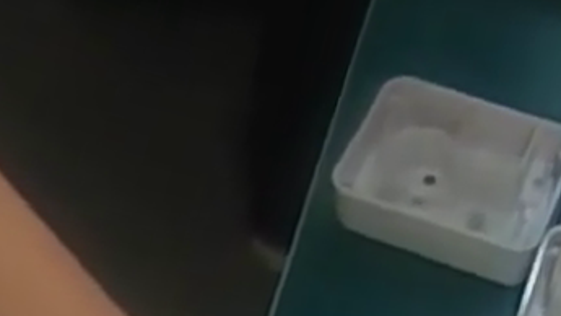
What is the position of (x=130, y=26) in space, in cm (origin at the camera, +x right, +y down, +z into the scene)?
(-20.5, -18.1, 171.9)

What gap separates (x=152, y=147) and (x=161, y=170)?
3.8 cm

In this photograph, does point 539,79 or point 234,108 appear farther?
point 234,108

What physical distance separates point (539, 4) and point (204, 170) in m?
0.99

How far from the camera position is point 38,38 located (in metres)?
1.69

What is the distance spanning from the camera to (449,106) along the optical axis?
726 mm

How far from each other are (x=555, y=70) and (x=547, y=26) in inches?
1.27

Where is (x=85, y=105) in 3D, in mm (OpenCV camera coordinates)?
(-269, -73, 1732)

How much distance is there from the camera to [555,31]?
0.84 m

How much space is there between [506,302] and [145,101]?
1.12 meters

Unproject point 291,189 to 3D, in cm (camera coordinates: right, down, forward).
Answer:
(1.6, 4.5, 173.2)

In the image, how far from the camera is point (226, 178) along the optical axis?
1.77m

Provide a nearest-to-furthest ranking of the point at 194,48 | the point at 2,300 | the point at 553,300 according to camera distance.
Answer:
the point at 2,300 < the point at 553,300 < the point at 194,48

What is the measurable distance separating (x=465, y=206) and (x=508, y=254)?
59 millimetres

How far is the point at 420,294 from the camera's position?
71.6 cm

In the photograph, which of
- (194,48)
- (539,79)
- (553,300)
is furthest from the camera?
(194,48)

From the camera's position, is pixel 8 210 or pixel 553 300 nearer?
pixel 8 210

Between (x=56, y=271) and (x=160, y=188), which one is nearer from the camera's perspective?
(x=56, y=271)

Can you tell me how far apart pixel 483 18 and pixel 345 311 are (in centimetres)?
25.8

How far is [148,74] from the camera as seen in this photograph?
1.74 metres

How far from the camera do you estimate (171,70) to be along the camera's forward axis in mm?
1727

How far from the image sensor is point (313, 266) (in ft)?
2.40

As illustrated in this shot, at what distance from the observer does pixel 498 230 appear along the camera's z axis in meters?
0.69
